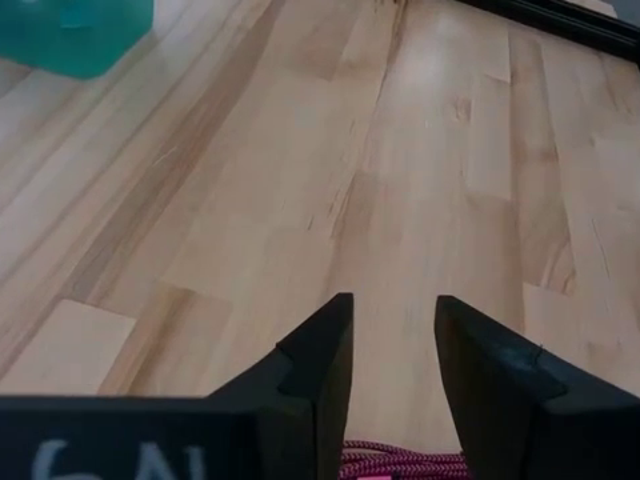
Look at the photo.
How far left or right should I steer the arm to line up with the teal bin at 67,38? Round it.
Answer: Left by 0.22 m.
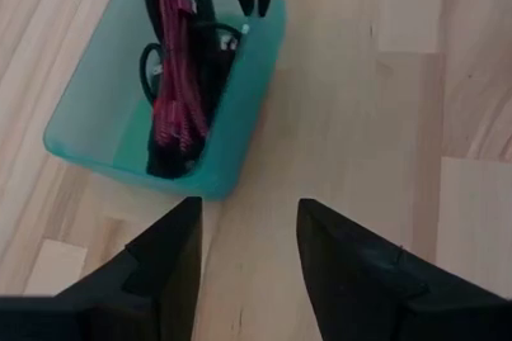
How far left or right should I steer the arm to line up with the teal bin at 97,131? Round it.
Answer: Left by 0.11 m.
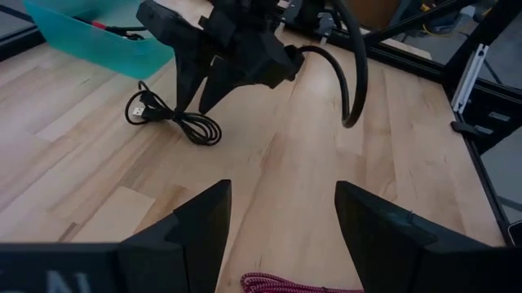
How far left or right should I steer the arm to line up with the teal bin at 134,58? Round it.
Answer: Left by 0.19 m.
